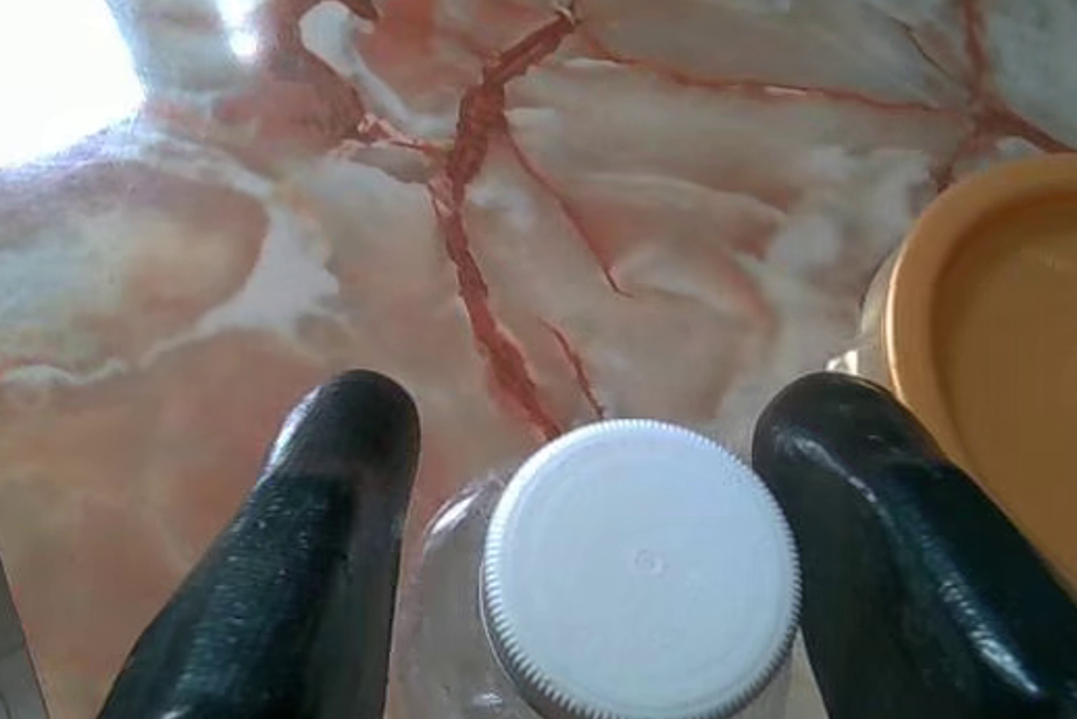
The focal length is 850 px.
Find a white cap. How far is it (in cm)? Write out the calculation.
Location: (640, 572)
Edges: (496, 651), (777, 510)
Span in the image = sqrt((777 - 496)^2 + (651 - 510)^2) = 314 px
Real span: about 2.9 cm
Distance = focal length * real span / span in the image = 850 * 2.9 / 314 = 7.9 cm
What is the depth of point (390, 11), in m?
0.288
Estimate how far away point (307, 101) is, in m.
0.266
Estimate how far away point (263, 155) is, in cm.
25.5
